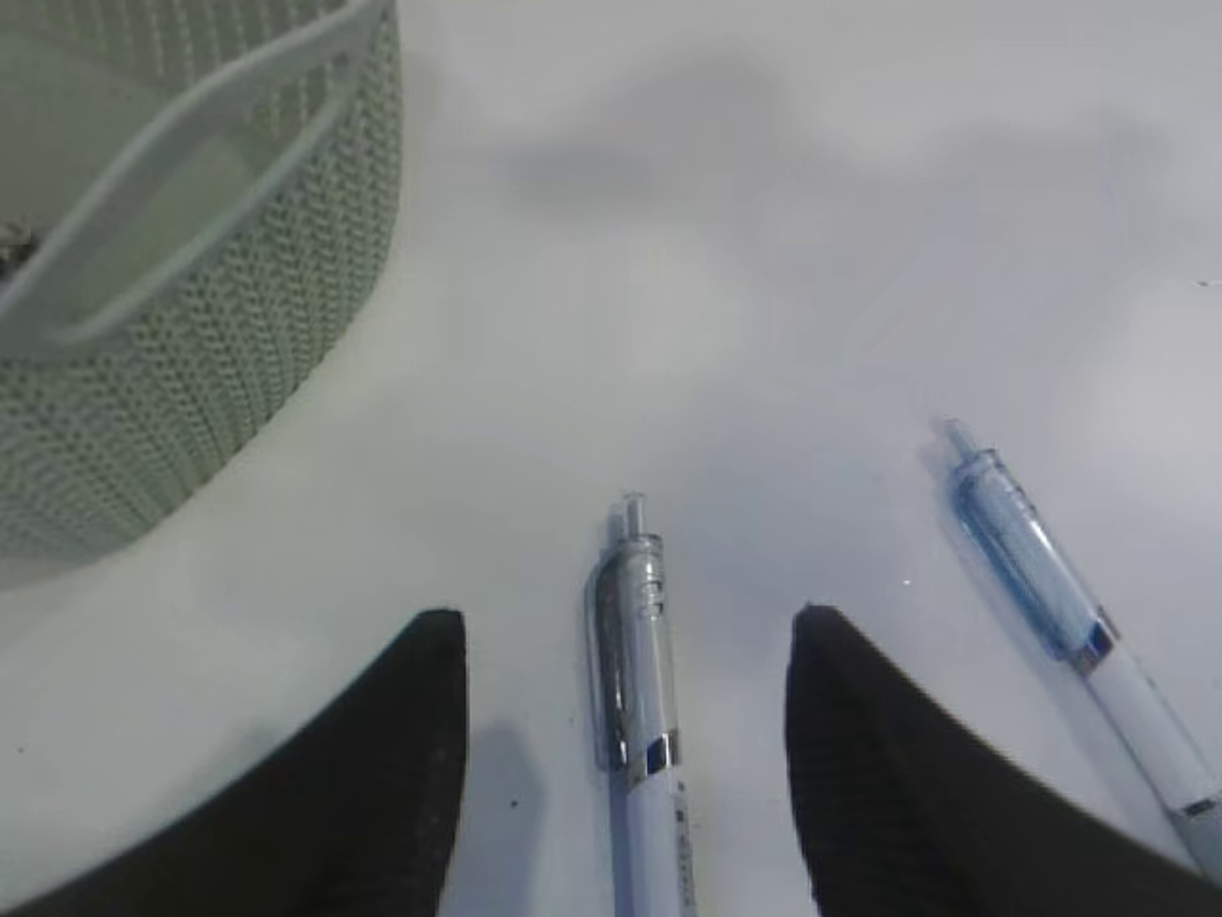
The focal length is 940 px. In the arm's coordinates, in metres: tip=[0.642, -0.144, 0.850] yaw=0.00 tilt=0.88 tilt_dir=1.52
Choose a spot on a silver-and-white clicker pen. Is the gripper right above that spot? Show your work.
Silver-and-white clicker pen: pixel (638, 725)
Spot straight below the gripper: (597, 776)
Gap right in the image: about 0.007 m
Gap up in the image: about 0.009 m
Image right, in the arm's axes = (cos(yaw), sin(yaw)) = (cos(0.00), sin(0.00)) = (1.000, 0.000)
Image up, in the arm's axes = (-sin(yaw), cos(yaw)) = (0.000, 1.000)
Move = gap right * image right + gap up * image up = 0.007 * (1.000, 0.000) + 0.009 * (0.000, 1.000) = (0.007, 0.009) m
New position = tip + move = (0.642, -0.144) + (0.007, 0.009) = (0.649, -0.135) m
Distance to move = sqrt(0.007^2 + 0.009^2) = 0.011 m
Lined up (within 0.02 m)? 0.011 < 0.02, so yes
